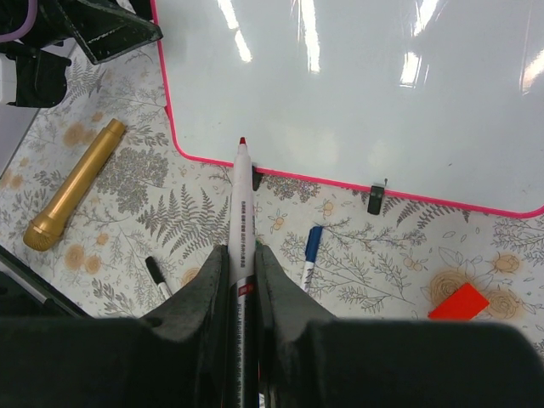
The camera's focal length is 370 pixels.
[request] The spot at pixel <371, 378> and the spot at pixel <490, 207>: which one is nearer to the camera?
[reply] spot at pixel <371, 378>
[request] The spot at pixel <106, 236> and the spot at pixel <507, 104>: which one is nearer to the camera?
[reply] spot at pixel <507, 104>
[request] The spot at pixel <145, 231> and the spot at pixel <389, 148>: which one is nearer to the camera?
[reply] spot at pixel <389, 148>
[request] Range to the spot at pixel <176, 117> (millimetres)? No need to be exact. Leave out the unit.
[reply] 461
